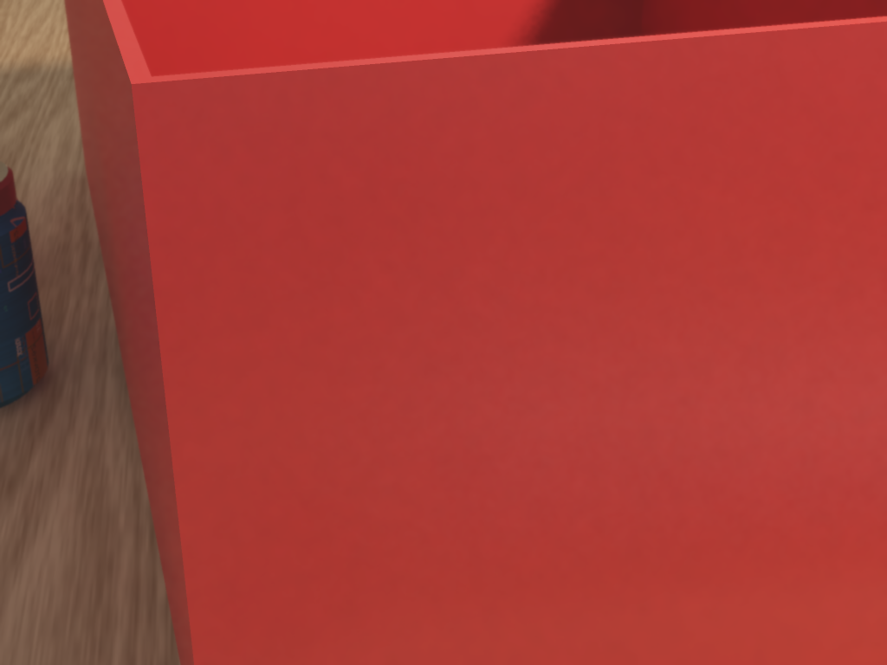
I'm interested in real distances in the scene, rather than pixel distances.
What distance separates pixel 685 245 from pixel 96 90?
0.26 metres

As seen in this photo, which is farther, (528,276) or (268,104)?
(528,276)

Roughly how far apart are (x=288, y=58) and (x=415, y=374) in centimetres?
60.5

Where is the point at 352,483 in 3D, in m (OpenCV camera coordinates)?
(-0.024, 0.040, 0.360)

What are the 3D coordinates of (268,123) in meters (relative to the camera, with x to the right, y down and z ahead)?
(-0.040, -0.048, 0.312)

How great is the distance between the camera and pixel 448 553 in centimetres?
37.9

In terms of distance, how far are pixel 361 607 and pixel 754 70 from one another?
177 mm

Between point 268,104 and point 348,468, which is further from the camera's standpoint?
point 348,468

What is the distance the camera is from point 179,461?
343 mm

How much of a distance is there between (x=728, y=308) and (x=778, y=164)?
0.04 meters

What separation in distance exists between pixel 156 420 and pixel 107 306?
33.8 cm

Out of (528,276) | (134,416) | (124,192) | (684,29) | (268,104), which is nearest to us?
(268,104)

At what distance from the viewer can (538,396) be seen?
36.6 cm

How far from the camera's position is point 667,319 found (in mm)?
367

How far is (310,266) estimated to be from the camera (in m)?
0.33

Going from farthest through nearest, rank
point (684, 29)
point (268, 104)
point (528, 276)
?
1. point (684, 29)
2. point (528, 276)
3. point (268, 104)

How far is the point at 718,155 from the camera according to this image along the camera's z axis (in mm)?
350

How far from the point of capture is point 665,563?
15.89 inches

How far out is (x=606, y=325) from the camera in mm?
362

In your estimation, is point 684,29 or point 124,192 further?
point 684,29

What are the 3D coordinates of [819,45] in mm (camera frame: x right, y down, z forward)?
(94, -72, 345)

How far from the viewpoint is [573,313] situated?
0.36 metres

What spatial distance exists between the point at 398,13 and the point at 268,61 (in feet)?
0.30
